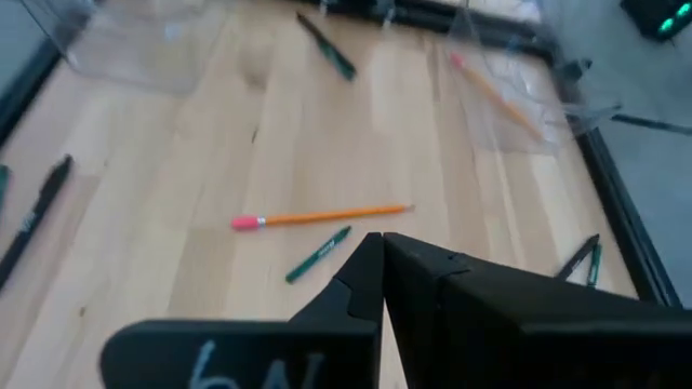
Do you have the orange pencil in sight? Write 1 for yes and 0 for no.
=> 1
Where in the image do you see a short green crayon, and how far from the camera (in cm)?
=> <319, 254>, 35.7 centimeters
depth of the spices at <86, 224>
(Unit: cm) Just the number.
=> not in the image
